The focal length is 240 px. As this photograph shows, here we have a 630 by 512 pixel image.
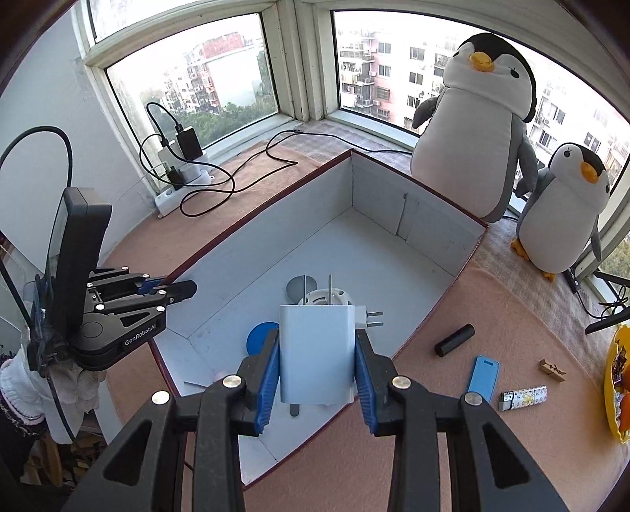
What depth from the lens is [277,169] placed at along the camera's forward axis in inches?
16.29

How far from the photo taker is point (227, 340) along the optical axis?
0.885ft

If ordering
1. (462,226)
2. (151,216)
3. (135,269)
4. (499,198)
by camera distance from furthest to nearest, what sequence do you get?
(151,216) > (135,269) > (499,198) > (462,226)

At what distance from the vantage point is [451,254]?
267 millimetres

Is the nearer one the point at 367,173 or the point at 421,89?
the point at 367,173

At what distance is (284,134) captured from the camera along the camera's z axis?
51.8cm

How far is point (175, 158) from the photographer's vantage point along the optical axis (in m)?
0.375

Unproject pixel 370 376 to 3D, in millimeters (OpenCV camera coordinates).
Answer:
(20, 38, 82)

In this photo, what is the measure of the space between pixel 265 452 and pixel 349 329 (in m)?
0.194

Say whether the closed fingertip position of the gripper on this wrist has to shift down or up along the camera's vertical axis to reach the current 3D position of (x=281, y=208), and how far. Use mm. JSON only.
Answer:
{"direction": "up", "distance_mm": 108}

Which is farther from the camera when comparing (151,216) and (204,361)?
(151,216)

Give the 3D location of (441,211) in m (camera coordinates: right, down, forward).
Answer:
(0.138, -0.068, 0.237)

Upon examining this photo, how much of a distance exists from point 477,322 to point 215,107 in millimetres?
648

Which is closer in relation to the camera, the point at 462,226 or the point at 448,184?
the point at 462,226

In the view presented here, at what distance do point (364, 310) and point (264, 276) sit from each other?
0.141m

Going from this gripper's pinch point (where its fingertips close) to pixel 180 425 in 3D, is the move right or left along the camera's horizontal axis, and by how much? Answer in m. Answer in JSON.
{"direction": "left", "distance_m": 0.047}

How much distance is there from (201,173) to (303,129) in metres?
0.275

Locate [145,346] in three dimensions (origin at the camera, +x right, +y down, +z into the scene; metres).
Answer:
(-0.241, 0.103, 0.271)

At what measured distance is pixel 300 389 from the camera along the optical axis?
3.99 inches

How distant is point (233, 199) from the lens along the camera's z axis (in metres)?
0.405

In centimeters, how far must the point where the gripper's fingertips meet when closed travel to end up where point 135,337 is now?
12.6

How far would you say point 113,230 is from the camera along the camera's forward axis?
357 millimetres

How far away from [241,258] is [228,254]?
21mm

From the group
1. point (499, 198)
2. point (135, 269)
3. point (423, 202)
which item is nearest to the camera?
point (423, 202)

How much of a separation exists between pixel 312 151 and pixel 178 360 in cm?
45.1

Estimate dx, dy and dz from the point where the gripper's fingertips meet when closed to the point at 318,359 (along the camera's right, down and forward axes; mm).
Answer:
(0, 2, -26)

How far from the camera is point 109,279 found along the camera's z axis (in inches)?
6.45
